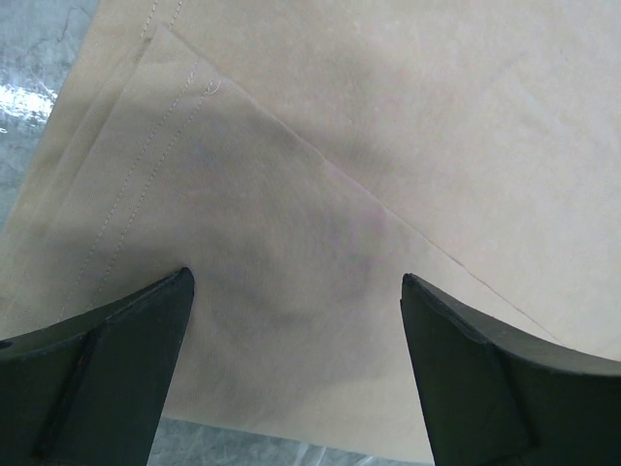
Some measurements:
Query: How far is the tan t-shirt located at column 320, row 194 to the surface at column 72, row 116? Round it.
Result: Roughly 10 cm.
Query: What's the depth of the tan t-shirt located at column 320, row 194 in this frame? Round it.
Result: Roughly 17 cm.
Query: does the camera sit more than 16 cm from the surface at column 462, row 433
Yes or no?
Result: No.
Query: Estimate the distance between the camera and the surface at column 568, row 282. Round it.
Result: Roughly 26 cm.
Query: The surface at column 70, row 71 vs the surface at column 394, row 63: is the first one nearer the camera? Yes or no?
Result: Yes.
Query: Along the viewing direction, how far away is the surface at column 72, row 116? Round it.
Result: Roughly 13 cm.
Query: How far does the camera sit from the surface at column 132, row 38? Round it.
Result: Roughly 13 cm.
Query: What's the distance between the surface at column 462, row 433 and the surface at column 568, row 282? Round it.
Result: Roughly 23 cm.
